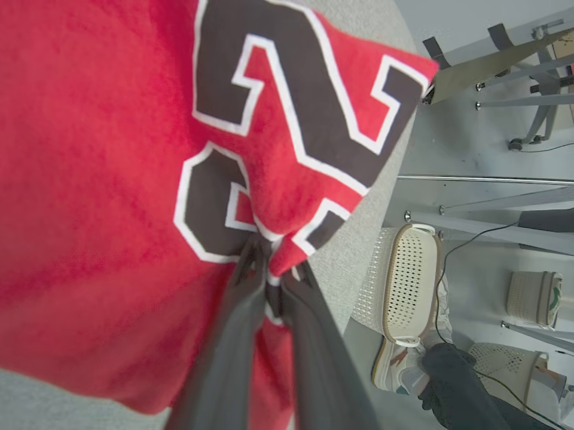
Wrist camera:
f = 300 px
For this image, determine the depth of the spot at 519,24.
Roughly 445 millimetres.
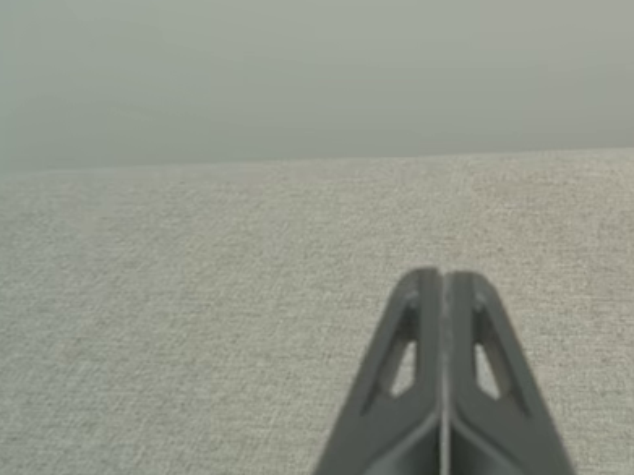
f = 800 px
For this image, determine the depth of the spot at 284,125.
Roughly 730 millimetres.
